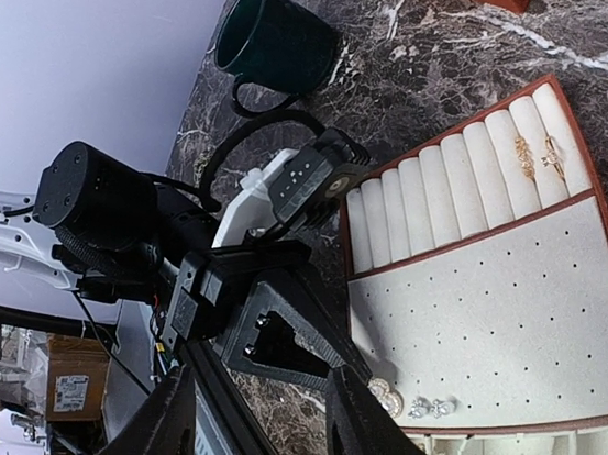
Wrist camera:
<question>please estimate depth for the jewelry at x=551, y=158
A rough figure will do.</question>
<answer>Maybe 0.13 m.</answer>
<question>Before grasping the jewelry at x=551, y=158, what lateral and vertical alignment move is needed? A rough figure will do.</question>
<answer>Move the gripper 0.13 m to the right and 0.04 m up.</answer>
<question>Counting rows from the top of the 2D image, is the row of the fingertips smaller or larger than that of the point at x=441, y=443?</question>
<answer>The row number is smaller for the fingertips.</answer>
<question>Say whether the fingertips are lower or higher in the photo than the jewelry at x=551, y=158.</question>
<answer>The fingertips are lower in the photo.</answer>
